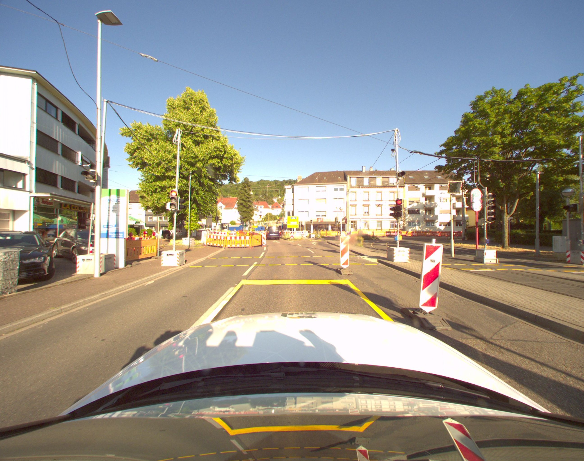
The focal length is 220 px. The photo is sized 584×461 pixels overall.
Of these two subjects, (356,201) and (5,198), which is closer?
(5,198)

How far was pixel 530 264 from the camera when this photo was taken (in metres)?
10.1

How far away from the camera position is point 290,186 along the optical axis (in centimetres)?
5418

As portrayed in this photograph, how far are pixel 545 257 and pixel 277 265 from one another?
14.5m

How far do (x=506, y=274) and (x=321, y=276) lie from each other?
6.45 meters

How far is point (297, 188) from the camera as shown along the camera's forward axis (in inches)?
2096

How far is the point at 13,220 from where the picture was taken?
14519 mm

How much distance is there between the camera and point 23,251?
5.05 metres

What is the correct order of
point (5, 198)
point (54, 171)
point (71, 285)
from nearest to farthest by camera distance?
point (71, 285), point (5, 198), point (54, 171)

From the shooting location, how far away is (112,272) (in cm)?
760

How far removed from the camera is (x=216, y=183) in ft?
68.2

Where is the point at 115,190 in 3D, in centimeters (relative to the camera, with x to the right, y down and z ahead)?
(-698, -147, 845)

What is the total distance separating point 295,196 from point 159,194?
37679 millimetres

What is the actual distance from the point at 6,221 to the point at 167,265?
48.5 feet

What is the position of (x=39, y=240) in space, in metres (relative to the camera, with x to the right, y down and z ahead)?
(-8.52, 0.36, 7.27)

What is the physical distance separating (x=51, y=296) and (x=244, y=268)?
5006mm

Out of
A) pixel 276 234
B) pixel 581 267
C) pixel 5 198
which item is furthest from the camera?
pixel 276 234

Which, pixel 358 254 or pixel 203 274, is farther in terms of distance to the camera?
pixel 358 254

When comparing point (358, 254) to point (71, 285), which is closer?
point (71, 285)

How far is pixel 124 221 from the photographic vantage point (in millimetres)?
8452

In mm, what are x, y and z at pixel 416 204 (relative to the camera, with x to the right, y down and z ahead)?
(27692, -5521, 50263)

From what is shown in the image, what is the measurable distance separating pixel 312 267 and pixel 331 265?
1.02 meters

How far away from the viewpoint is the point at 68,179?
1880 centimetres
